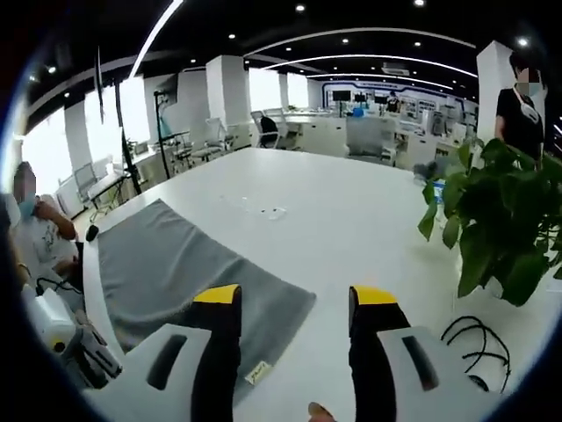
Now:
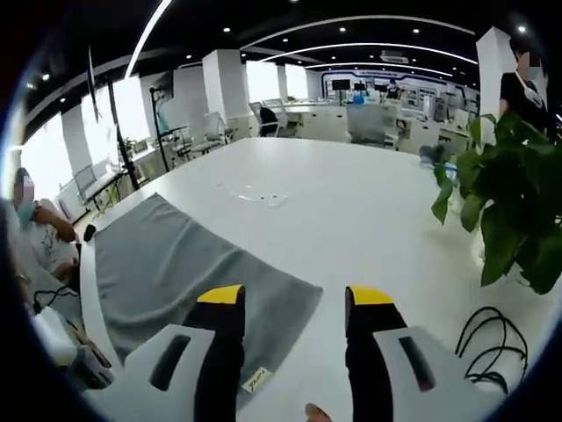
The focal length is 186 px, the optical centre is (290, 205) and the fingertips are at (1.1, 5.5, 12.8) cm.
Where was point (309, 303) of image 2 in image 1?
[304, 308]
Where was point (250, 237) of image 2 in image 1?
[252, 247]
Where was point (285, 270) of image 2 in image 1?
[282, 278]
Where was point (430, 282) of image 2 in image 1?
[412, 292]
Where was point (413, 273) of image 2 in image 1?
[396, 284]
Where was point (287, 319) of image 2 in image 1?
[284, 321]
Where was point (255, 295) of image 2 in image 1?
[257, 300]
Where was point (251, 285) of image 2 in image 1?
[253, 291]
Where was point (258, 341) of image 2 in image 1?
[259, 340]
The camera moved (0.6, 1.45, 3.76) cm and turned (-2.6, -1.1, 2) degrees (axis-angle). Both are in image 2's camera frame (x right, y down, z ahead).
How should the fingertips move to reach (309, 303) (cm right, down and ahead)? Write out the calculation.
Same point in image 1: (304, 308)
Lens distortion: too large to triangulate
Depth by eye ~ 23.2 cm
Right of the camera ~ 2.6 cm
Down from the camera ~ 13.7 cm
From the fingertips = (right, down, depth) - fingertips = (2.6, 13.7, 23.2) - (1.1, 5.5, 12.8) = (1.5, 8.2, 10.4) cm
Is that point where the fingertips would close? no
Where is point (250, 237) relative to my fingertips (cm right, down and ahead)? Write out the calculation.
Same point in image 1: (252, 247)
Lens distortion: small
Without the rotation = (252, 247) rotated by (2.6, 1.1, -2) degrees = (257, 239)
Parallax in x = 257 - 250 = 7 px, too small to triangulate
Depth by eye ~ 36.0 cm
Right of the camera ~ -7.9 cm
Down from the camera ~ 6.5 cm
From the fingertips = (right, down, depth) - fingertips = (-7.9, 6.5, 36.0) - (1.1, 5.5, 12.8) = (-9.0, 1.0, 23.2) cm
Is that point where the fingertips would close? no
